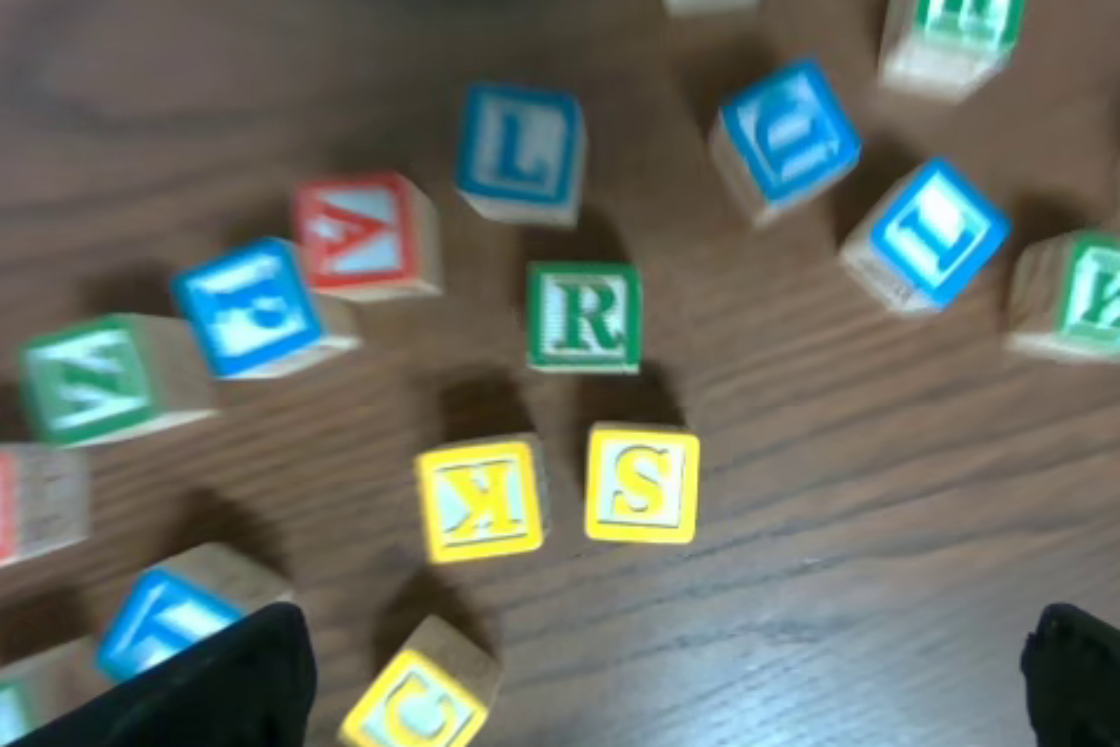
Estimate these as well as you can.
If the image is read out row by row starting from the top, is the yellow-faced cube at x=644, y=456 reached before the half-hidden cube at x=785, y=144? No.
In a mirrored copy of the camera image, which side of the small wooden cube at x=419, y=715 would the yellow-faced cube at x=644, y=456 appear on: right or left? Left.
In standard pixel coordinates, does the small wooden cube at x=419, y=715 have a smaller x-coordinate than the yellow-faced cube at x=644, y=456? Yes.
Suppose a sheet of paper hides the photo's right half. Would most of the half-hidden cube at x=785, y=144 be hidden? Yes.
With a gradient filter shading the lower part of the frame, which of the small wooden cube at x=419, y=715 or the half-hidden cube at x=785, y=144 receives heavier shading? The small wooden cube.
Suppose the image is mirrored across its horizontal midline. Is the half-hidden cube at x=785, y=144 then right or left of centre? Right.
